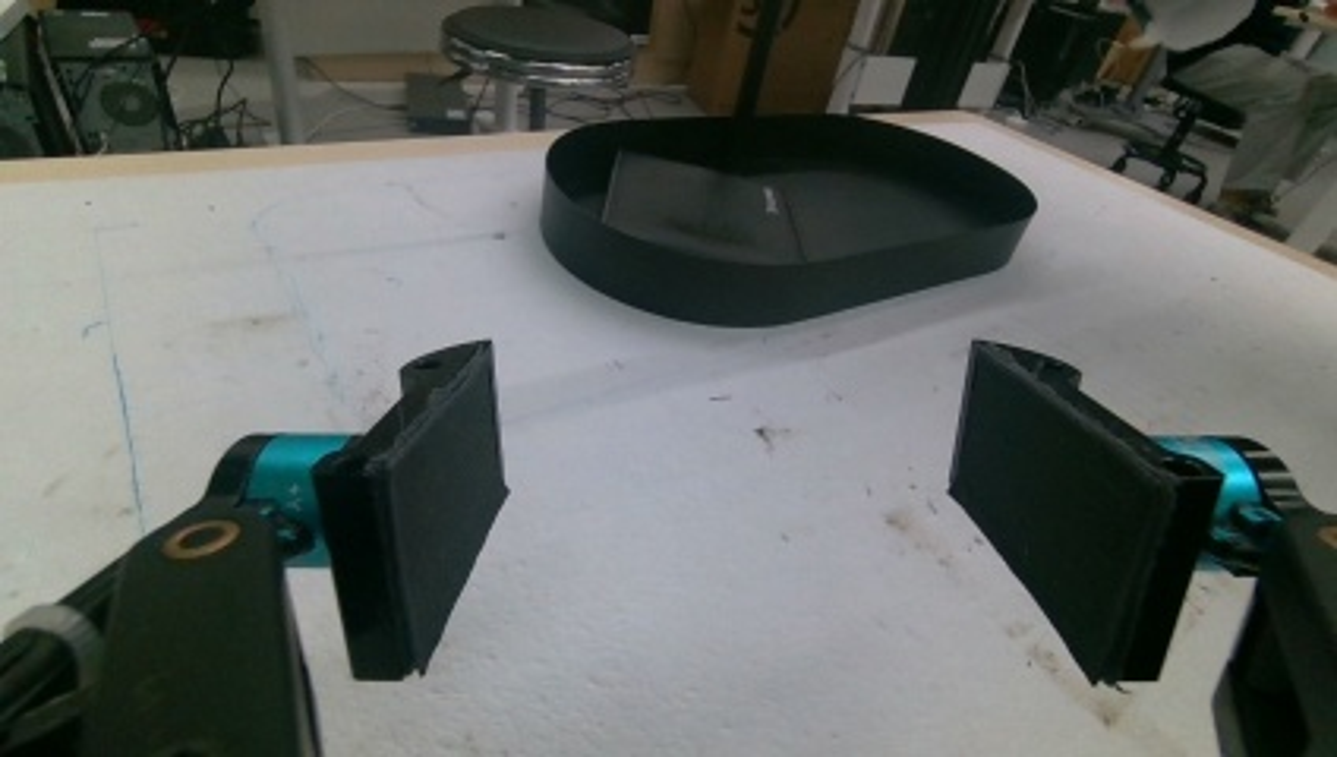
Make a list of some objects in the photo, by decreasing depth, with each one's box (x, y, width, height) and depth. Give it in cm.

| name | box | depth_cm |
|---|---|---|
| brown cardboard box | [1097, 19, 57, 69] | 351.2 |
| black computer tower | [1009, 0, 117, 104] | 338.7 |
| black office chair | [1110, 76, 136, 129] | 270.5 |
| brown cardboard box | [687, 0, 171, 114] | 250.0 |
| black computer tower | [41, 9, 136, 146] | 120.7 |
| round black stool | [441, 6, 193, 123] | 103.2 |
| black oval tray | [542, 117, 495, 208] | 33.4 |

